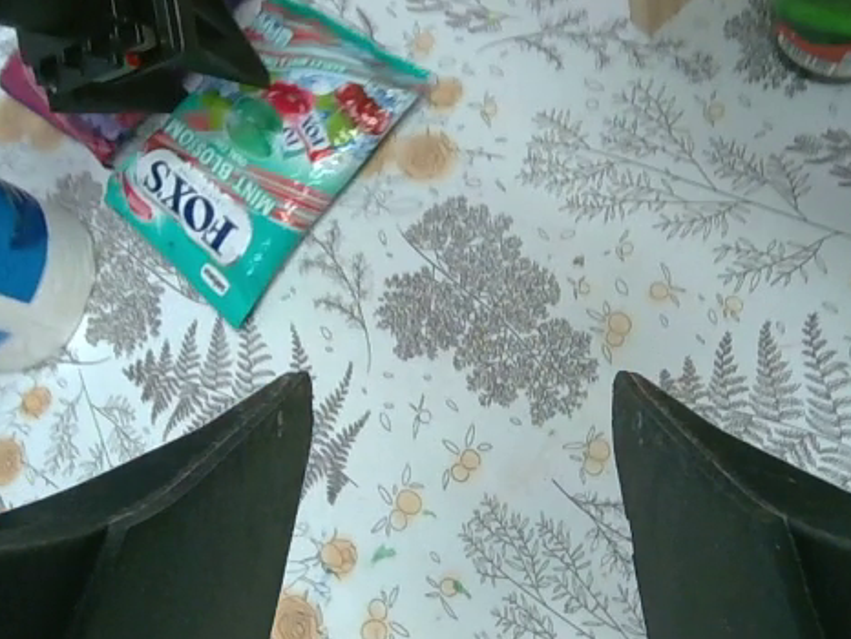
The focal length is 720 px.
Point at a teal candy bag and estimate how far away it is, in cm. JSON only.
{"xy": [243, 168], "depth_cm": 40.6}
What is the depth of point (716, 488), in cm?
8.6
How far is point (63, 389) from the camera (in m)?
0.42
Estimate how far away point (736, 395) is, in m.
0.32
